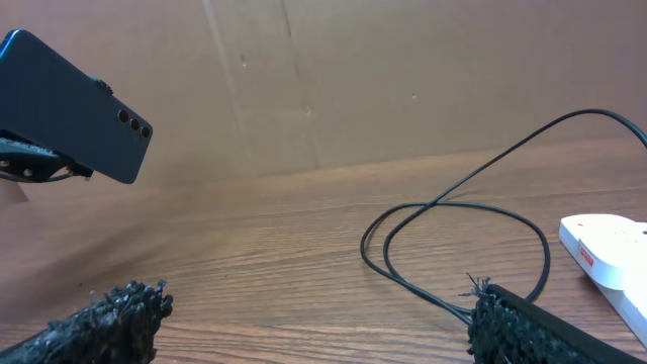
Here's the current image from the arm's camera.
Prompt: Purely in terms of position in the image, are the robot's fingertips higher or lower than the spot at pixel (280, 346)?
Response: Higher.

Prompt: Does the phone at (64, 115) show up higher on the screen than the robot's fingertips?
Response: Yes.

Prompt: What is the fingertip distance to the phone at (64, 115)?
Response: 0.311 metres.

